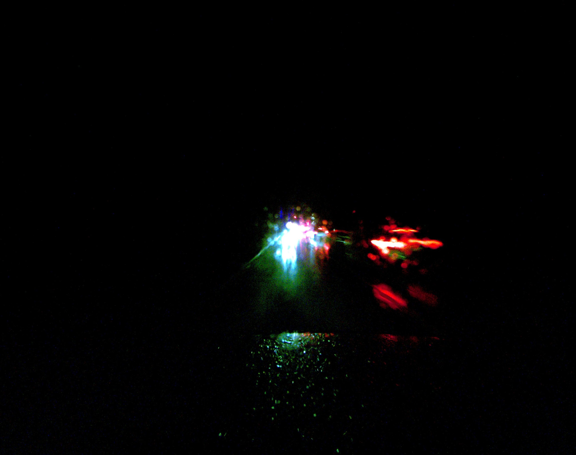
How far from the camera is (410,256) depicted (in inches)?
231

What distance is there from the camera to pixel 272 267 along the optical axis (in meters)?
8.40

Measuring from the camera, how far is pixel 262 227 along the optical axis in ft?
125

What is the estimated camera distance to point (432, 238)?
5.77 meters

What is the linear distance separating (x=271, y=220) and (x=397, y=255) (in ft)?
166

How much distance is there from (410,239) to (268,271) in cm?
495

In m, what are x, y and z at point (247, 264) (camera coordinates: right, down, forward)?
(-1.87, 1.53, 9.01)

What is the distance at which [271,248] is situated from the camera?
1609 centimetres

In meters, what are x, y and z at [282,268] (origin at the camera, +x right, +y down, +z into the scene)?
(-0.25, 1.51, 7.94)

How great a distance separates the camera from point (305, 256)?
1076 cm

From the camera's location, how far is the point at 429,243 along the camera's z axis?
5792 mm

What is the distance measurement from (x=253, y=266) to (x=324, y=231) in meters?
14.9

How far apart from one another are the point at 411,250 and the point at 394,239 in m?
0.53

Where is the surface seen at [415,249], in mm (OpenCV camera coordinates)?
(3548, 557, 5665)

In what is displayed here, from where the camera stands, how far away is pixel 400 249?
19.9 feet

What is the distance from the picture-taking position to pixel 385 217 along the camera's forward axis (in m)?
54.1

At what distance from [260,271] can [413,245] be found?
16.8 ft
